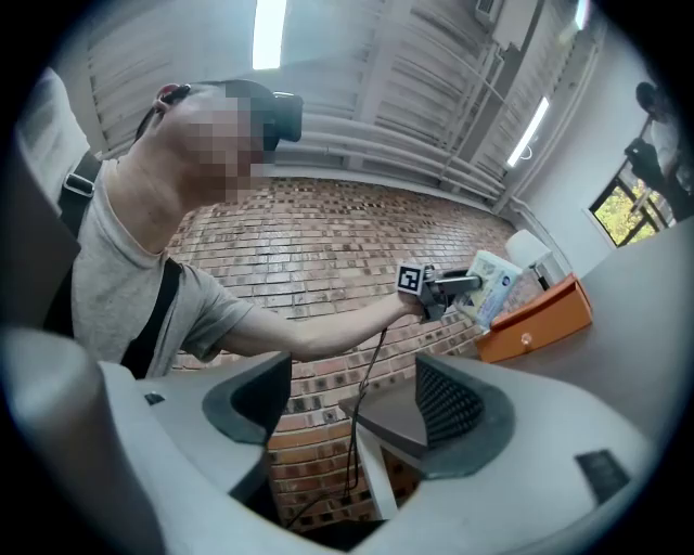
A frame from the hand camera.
Input: Compute the depth of the spot at (396, 262) in camera coordinates. (in inches)
Output: 35.1
Input: Compute the depth of the spot at (292, 402) in camera coordinates. (in inches)
Output: 17.1
Input: Compute the depth of the spot at (482, 166) in camera coordinates. (in inches)
Output: 76.7
Input: Compute the depth of the spot at (246, 215) in camera coordinates. (in inches)
Output: 33.7
